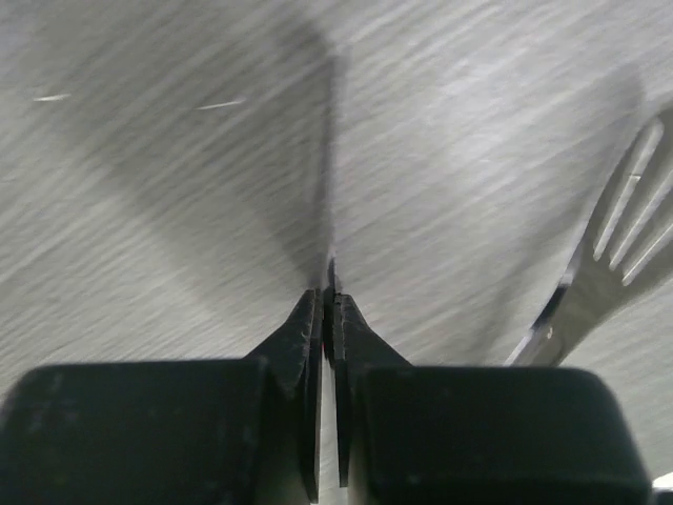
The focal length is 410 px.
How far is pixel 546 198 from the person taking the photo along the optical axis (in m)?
0.144

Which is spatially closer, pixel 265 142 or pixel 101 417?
pixel 101 417

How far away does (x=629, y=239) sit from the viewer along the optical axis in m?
0.155

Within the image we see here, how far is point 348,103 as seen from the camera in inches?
4.88

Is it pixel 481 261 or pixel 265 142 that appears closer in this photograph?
pixel 265 142

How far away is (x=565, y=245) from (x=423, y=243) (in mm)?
55

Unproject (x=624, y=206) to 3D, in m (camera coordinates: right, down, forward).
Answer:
(0.104, -0.017, 0.148)

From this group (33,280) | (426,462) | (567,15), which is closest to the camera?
(426,462)

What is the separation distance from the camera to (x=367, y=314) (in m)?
0.160

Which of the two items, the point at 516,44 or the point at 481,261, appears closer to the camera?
the point at 516,44

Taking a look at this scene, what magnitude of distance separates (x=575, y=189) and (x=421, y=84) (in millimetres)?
68

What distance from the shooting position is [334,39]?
115mm

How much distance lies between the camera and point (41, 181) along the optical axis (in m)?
0.127

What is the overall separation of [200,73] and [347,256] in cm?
7.5

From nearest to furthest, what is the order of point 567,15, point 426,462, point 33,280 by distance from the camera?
point 426,462 → point 567,15 → point 33,280

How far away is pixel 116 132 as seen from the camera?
122 millimetres

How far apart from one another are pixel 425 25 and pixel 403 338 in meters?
0.112

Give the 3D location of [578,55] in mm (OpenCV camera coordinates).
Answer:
(73, -59, 123)

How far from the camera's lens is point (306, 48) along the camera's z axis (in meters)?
0.116

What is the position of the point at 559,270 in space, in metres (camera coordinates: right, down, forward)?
(0.086, 0.007, 0.159)

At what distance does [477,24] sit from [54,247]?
151mm

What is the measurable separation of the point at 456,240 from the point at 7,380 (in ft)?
0.599

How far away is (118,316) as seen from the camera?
15.2 centimetres
